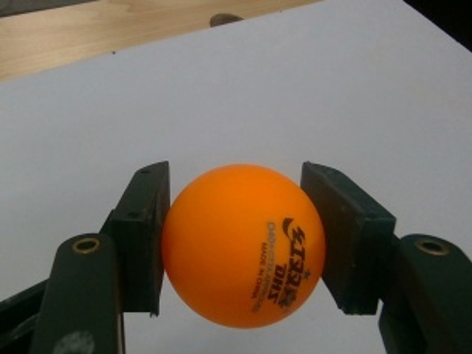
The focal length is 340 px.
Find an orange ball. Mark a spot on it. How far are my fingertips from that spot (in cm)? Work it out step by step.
Where the fingertips would meet: at (231, 191), depth ≈ 11.2 cm
Orange ball: at (243, 231), depth ≈ 7.7 cm
Ahead = object depth - fingertip depth = 7.7 - 11.2 = -3.5 cm
Right of the fingertips ≈ 0.0 cm
Down from the fingertips ≈ 0.9 cm
Distance = √(ahead² + right² + down²) = √((-3.5)² + 0.0² + 0.9²) = 3.6 cm
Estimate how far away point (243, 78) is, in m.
0.297
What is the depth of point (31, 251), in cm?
18.7
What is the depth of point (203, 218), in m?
0.081
